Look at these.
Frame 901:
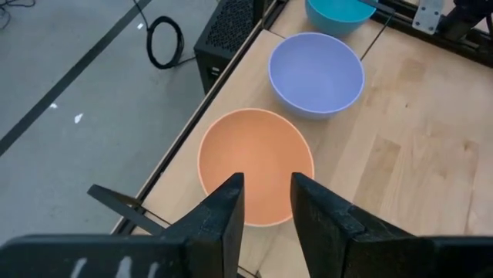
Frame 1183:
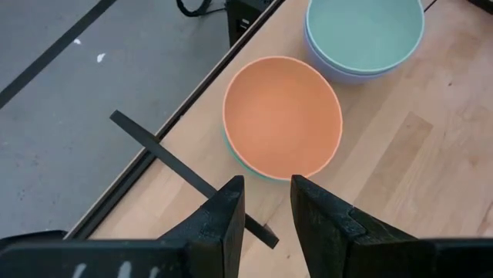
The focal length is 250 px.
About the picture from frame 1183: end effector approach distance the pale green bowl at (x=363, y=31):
31.3 centimetres
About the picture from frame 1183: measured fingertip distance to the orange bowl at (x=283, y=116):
24.6 centimetres
